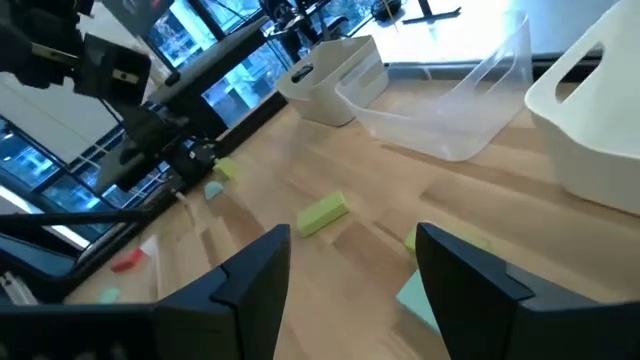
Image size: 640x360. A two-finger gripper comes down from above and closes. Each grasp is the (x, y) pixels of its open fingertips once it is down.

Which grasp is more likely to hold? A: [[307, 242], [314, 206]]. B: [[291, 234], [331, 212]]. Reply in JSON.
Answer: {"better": "A", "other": "finger_hits_object"}

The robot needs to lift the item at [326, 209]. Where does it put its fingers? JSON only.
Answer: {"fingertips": [[293, 234], [354, 194]]}

